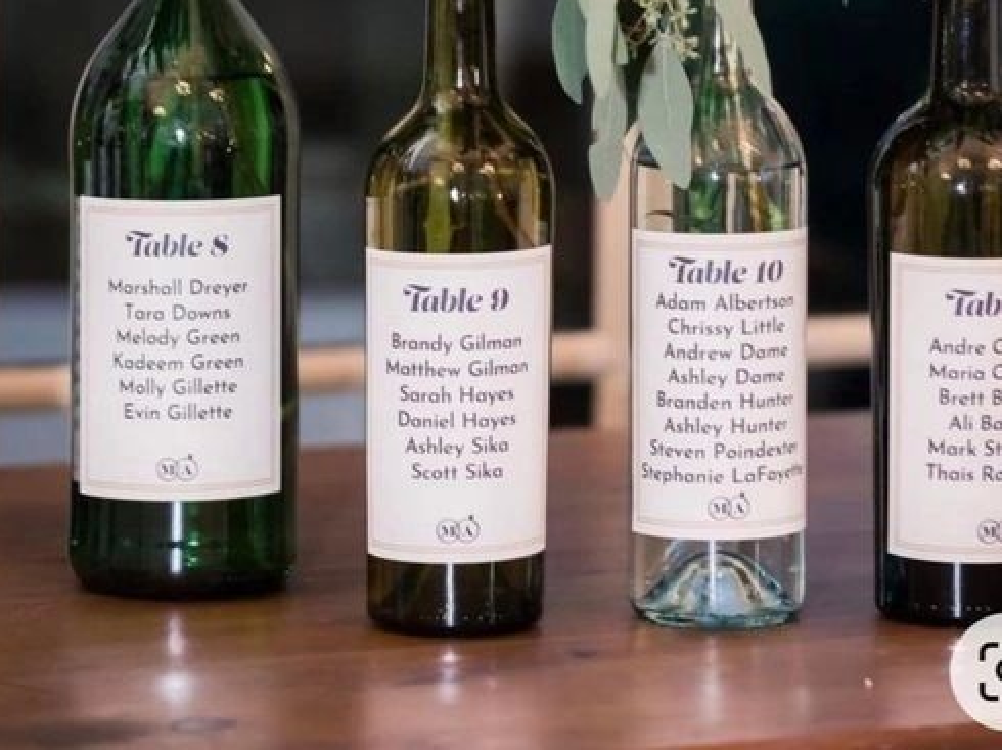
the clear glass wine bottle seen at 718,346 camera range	1.43 meters
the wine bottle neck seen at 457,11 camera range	1.45 meters
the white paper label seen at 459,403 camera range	1.42 meters
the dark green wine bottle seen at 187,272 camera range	1.47 meters
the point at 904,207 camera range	1.45 meters
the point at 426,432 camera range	1.42 meters
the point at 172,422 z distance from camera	1.48 meters
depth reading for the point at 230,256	1.48 meters
